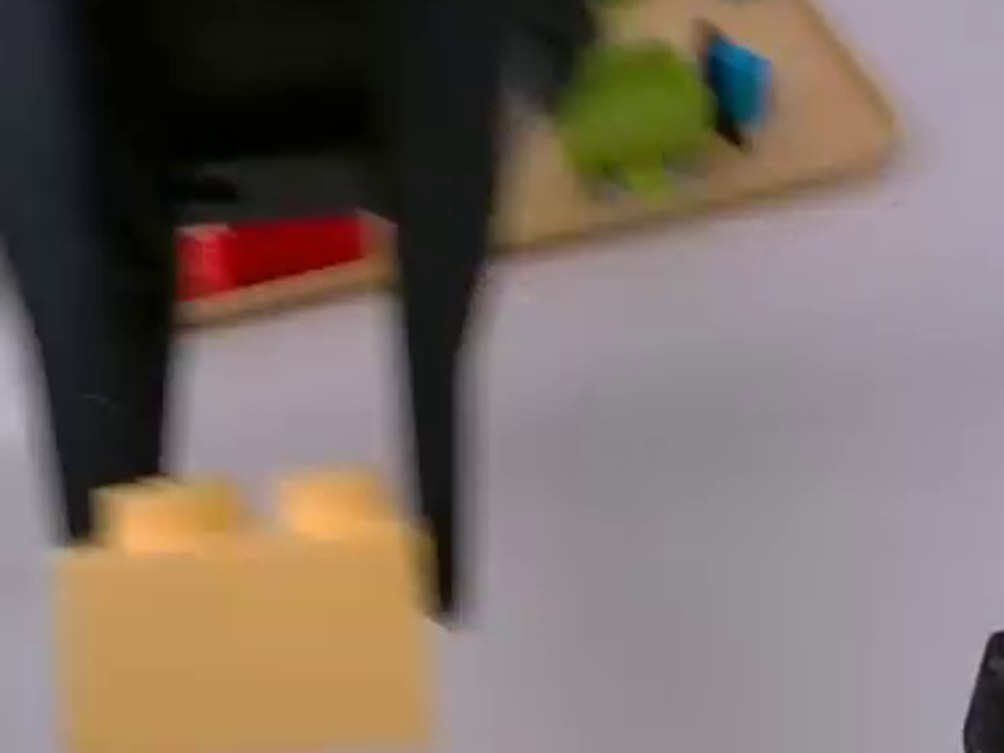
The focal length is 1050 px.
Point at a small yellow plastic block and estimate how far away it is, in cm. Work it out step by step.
Location: (222, 634)
Edges: (57, 631), (419, 608)
Size in the image = √((419 − 57)² + (631 − 608)²) = 363 px
True size ≈ 3.5 cm
Depth = focal length × true size ÷ size in the image = 1050 × 3.5 ÷ 363 = 10.1 cm
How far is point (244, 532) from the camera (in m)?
0.102
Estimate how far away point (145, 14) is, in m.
0.130
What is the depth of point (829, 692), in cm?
28.0
